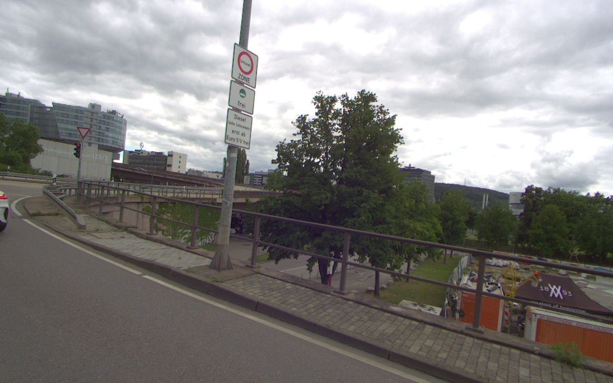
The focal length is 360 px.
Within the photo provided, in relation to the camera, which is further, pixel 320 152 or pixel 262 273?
pixel 262 273

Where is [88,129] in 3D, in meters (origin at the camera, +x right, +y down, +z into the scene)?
(-14.23, -3.90, 23.72)

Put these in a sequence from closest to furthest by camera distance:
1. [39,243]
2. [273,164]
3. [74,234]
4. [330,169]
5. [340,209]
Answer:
[39,243]
[74,234]
[340,209]
[273,164]
[330,169]

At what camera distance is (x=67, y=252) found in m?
7.14

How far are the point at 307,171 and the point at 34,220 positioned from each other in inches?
517

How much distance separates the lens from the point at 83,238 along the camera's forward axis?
28.0ft

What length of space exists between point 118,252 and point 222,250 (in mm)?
37464

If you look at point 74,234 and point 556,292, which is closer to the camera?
point 74,234

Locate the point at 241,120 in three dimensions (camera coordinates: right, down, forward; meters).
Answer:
(-1.15, -1.21, 6.43)

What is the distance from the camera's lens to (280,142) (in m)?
21.7

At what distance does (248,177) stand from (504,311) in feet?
195

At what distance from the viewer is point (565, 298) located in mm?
21737

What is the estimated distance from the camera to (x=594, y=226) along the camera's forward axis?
59676mm

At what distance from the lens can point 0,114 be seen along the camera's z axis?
7834cm

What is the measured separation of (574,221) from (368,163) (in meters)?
75.6

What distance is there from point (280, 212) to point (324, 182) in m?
3.35

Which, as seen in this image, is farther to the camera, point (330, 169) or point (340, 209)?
point (330, 169)

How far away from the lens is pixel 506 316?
66.8 feet

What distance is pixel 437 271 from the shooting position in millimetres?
45374

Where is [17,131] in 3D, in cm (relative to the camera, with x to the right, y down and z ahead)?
(-6218, -1232, 7857)

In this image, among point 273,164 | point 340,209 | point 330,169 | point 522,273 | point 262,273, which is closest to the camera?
point 340,209

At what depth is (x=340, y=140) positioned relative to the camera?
67.8 ft

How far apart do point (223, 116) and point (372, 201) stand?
1228cm
